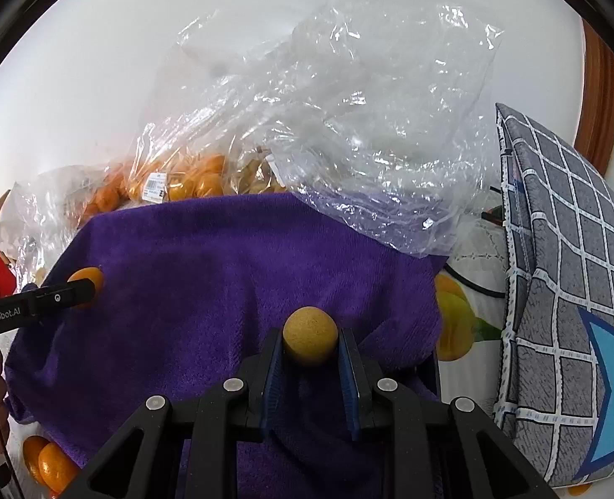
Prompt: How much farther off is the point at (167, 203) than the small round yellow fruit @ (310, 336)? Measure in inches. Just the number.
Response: 4.0

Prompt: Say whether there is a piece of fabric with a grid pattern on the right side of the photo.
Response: Yes, a grey fabric with pale grid lines is on the right.

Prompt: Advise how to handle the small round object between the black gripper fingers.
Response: Hold it gently around its sides with just enough force to keep it from slipping or being squashed.

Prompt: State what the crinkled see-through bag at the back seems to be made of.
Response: Thin clear plastic

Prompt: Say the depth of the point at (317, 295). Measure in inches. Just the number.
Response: 6.1

